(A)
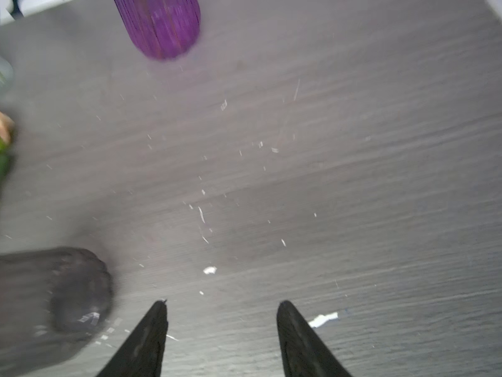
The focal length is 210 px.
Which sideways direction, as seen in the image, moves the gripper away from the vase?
right
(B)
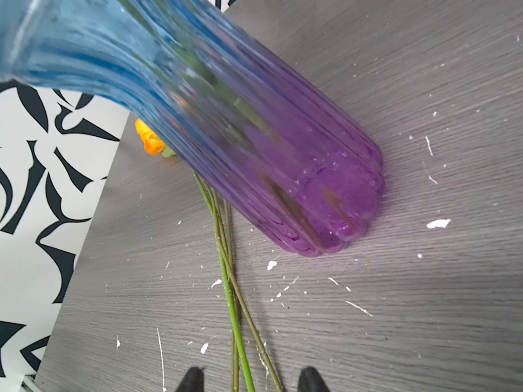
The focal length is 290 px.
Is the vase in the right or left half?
left
